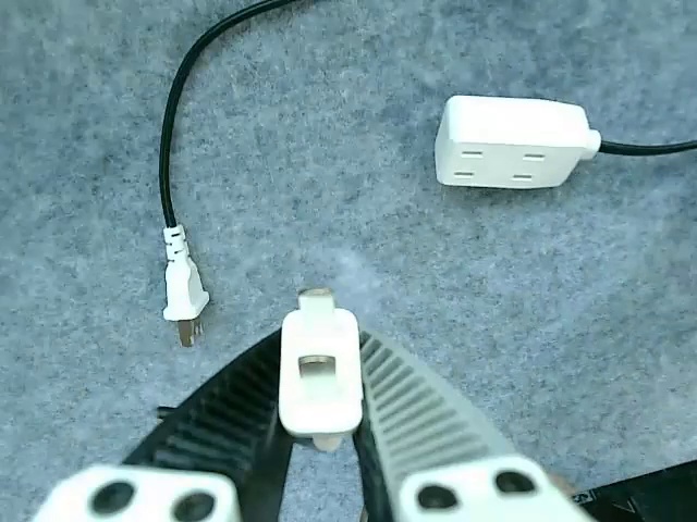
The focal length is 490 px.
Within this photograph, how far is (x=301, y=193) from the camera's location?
0.656ft

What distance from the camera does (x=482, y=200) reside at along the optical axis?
0.657 feet

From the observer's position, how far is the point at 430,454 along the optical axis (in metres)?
0.082

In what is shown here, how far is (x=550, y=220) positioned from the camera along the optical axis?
203 mm

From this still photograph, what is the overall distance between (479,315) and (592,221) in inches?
2.43

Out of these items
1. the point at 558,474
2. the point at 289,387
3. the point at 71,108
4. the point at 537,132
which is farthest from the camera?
the point at 558,474

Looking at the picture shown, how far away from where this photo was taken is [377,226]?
0.675 ft

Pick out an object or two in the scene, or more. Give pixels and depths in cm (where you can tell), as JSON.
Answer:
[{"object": "black cord", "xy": [183, 291]}, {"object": "grey felt table cover", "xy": [359, 196], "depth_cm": 20.0}, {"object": "white two-socket outlet block", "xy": [512, 143], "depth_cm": 16.2}]

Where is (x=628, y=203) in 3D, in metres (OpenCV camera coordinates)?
(0.113, -0.024, 0.200)

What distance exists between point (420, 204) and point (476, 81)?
0.166 feet

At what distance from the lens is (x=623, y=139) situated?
0.620 ft

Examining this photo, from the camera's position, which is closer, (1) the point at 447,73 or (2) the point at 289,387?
(2) the point at 289,387

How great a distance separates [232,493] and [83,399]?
0.217 meters

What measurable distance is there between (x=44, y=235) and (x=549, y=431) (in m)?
0.255

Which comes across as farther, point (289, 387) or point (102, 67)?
point (102, 67)

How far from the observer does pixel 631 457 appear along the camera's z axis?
0.849 feet

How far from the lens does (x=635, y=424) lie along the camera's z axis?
0.818 ft

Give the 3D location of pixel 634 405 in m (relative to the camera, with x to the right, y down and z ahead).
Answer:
(0.141, 0.071, 0.244)
